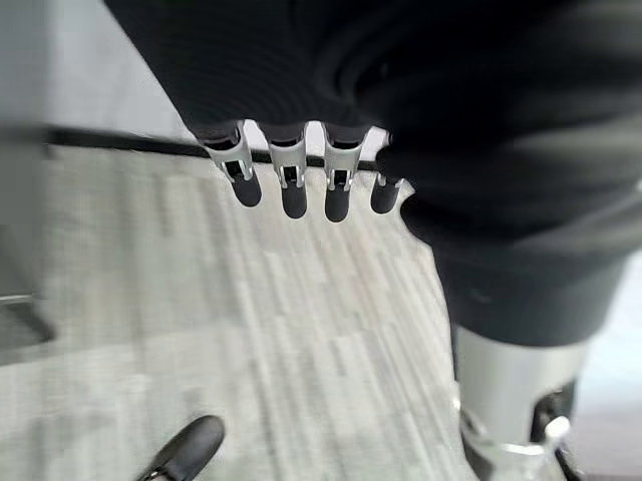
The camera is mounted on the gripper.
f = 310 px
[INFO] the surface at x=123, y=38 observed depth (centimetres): 52
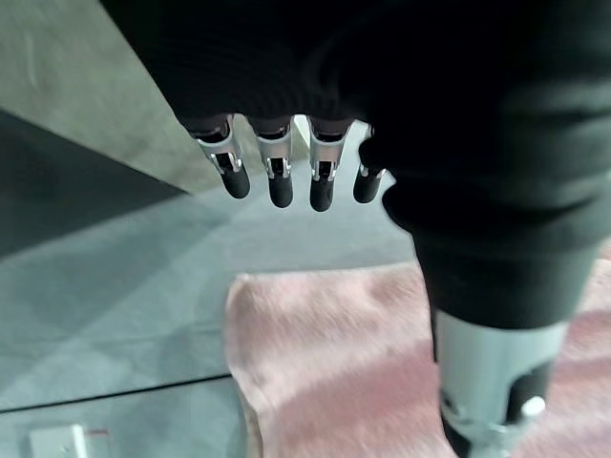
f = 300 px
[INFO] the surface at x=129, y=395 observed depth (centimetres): 34
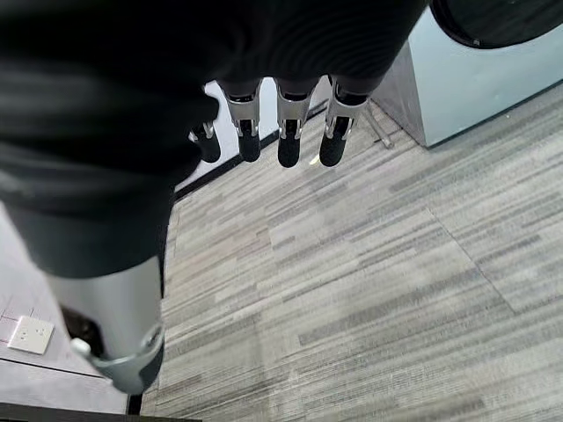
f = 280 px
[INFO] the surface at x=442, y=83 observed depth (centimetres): 67
